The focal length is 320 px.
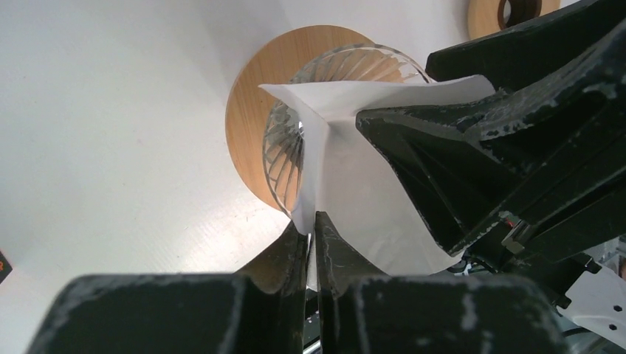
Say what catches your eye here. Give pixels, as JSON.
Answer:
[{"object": "white coffee filter", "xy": [354, 177]}]

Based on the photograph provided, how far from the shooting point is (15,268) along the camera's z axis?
297 millimetres

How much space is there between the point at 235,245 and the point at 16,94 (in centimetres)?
23.6

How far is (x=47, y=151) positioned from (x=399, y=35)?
1.176 ft

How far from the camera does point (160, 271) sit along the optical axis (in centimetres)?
34.4

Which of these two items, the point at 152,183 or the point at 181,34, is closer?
the point at 181,34

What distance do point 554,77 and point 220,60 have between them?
27.9cm

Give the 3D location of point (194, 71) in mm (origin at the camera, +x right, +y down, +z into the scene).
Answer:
(-111, -99, 292)

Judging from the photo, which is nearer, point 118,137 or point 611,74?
point 611,74

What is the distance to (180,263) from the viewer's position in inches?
13.71

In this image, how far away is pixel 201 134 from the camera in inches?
12.26

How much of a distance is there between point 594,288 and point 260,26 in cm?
42.0

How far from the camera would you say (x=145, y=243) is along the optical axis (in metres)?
0.329

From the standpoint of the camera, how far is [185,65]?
0.288m

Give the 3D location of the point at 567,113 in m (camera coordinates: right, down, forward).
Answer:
(0.057, -0.015, 0.071)

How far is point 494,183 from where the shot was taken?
106 mm

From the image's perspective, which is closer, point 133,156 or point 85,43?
point 85,43

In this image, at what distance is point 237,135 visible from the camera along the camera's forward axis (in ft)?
0.600
